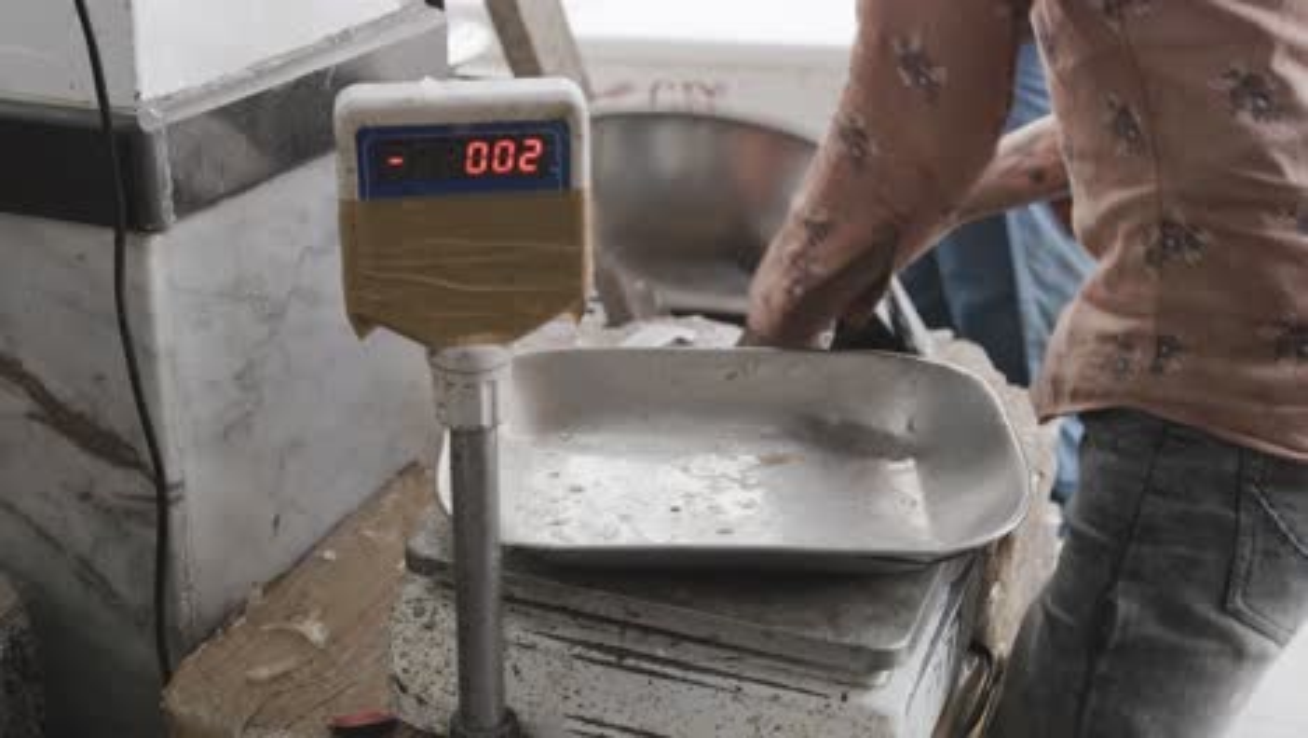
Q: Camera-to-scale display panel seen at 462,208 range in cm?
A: approximately 122 centimeters
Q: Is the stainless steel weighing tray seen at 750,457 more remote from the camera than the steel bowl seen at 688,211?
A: no
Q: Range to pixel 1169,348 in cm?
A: approximately 145 centimeters
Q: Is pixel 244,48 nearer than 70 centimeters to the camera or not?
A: no
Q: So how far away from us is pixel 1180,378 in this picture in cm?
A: approximately 145 centimeters
